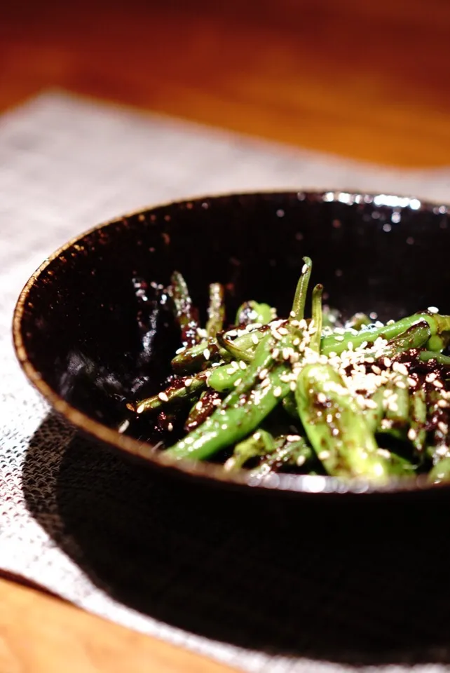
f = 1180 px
- depth reading for the green bean at (232,420) (mm): 406
